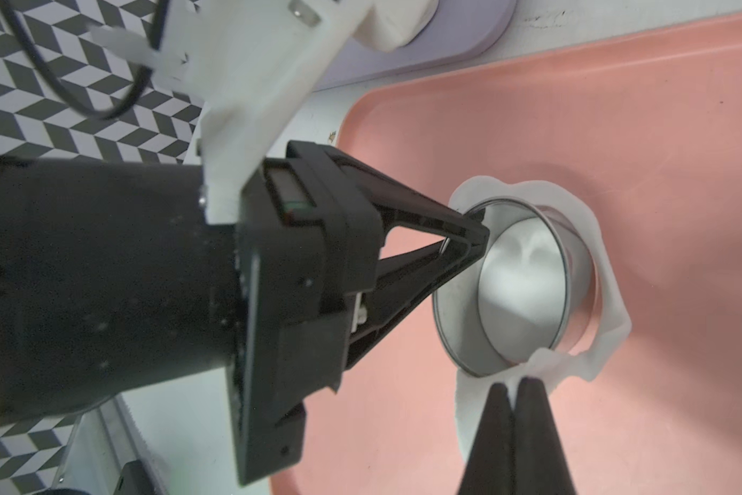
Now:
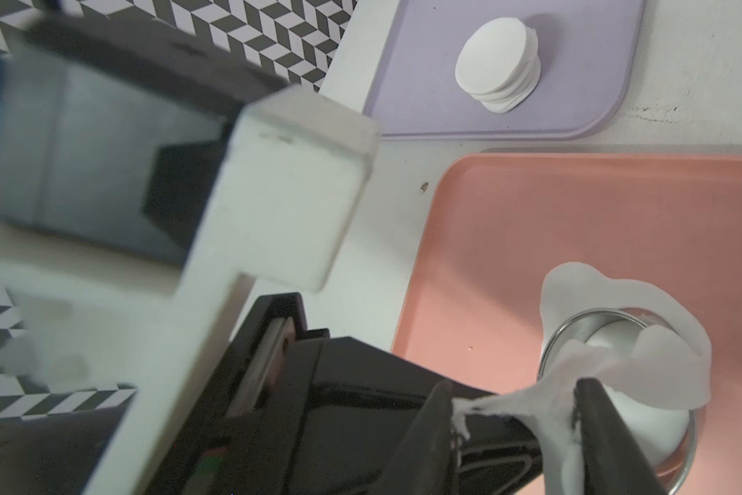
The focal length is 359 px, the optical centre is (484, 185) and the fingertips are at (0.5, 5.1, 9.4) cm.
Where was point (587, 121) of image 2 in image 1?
[481, 34]
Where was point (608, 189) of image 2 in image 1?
[505, 98]
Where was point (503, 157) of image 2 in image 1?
[405, 87]
